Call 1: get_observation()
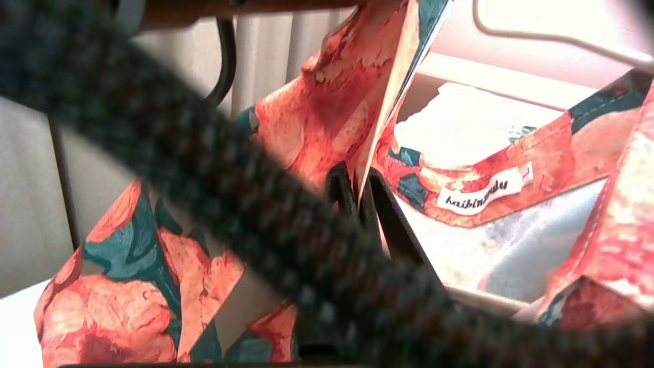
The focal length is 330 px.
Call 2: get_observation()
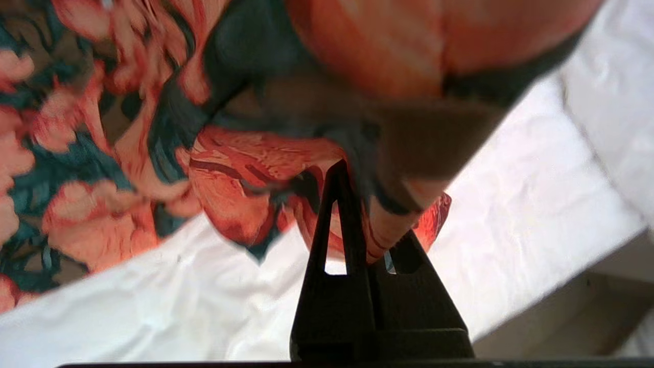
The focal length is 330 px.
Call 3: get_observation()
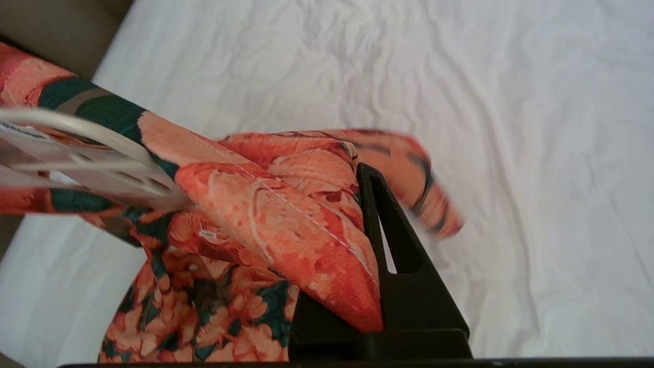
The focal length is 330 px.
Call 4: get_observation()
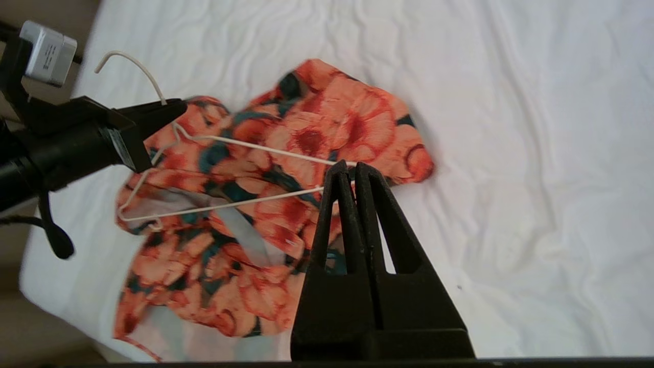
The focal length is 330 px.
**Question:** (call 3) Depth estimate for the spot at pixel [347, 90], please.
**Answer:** 558 millimeters

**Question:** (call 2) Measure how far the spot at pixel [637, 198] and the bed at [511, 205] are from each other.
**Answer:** 346 millimeters

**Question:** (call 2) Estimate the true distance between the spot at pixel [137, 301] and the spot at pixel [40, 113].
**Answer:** 220 millimeters

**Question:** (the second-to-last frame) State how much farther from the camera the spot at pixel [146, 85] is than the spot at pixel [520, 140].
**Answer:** 210 millimeters

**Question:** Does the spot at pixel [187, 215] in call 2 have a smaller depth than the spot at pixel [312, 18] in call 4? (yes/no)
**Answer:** yes

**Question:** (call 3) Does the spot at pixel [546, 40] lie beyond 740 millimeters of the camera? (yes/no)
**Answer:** no

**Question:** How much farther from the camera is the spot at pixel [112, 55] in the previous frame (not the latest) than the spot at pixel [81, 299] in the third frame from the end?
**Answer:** 380 millimeters

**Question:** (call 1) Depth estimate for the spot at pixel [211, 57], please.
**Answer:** 1079 millimeters

